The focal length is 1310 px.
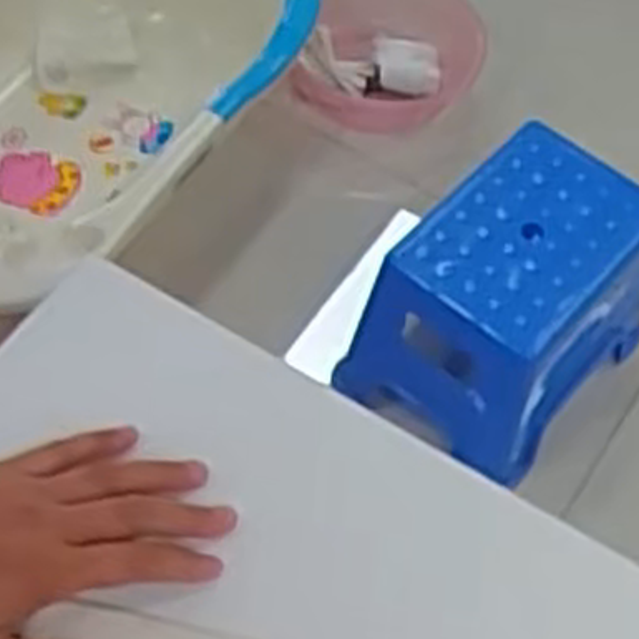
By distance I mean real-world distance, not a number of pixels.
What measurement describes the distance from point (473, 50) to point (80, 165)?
557mm

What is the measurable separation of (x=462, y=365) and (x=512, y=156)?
25.6 centimetres

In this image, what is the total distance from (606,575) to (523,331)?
709 mm

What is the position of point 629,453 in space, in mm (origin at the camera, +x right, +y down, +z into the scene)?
(394, 170, 1681)

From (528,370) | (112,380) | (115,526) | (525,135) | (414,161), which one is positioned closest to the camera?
(115,526)

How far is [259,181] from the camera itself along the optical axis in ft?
5.301

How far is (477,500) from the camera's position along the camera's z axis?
677 mm

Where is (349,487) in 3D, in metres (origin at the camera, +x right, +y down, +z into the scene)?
(0.016, 0.088, 0.692)

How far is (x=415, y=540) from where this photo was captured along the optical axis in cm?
67.9

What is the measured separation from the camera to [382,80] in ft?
5.898

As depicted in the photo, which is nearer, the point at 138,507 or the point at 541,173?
the point at 138,507

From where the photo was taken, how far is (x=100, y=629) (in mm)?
609

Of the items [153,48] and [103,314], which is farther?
[153,48]

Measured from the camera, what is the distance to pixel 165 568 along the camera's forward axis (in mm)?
626

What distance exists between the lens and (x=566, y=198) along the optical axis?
144.9 centimetres

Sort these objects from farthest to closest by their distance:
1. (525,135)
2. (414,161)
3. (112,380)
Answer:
(414,161) > (525,135) > (112,380)

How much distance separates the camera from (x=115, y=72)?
1.780 m

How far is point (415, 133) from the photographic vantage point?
1.767m

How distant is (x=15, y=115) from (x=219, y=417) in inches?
43.51

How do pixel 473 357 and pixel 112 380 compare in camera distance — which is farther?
pixel 473 357

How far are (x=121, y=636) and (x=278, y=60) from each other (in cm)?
110.2

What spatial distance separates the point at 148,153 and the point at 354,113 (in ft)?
0.948

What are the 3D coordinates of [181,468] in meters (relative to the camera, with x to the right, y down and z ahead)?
(-0.068, 0.074, 0.651)
